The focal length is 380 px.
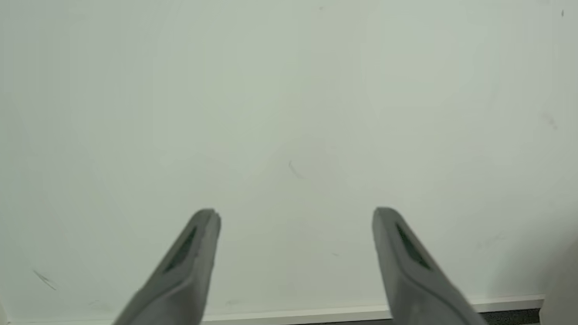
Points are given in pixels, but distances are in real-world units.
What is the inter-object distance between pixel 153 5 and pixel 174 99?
5.21 inches

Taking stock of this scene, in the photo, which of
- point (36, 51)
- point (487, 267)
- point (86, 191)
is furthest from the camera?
point (487, 267)

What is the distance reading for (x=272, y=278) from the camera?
70.1 cm

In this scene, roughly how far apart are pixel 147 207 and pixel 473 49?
22.81 inches

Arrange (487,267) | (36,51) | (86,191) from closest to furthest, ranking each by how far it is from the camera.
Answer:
1. (36,51)
2. (86,191)
3. (487,267)

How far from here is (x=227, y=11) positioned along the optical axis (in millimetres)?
544

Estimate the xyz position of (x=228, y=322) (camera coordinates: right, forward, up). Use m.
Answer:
(-0.121, 0.719, -0.315)

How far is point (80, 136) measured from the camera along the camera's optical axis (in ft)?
1.943

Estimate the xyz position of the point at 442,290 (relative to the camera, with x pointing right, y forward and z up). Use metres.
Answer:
(0.031, 0.075, -0.026)

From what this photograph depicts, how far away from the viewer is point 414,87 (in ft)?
1.943

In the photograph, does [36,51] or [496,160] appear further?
[496,160]

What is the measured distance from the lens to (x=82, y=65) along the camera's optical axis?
0.558 meters

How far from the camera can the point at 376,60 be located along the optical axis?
577 mm

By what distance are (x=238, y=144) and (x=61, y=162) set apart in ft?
0.949

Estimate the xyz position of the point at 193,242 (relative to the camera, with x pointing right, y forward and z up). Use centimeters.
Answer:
(-2.3, 9.0, -1.9)

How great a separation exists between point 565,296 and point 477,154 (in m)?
0.257

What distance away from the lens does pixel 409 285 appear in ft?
0.259

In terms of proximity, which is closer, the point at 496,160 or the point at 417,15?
the point at 417,15

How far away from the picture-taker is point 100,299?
697 mm

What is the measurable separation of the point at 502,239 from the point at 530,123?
0.222 meters

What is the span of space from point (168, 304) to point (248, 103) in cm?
52.9

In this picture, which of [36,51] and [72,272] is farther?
[72,272]

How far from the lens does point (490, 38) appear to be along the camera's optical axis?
573 mm
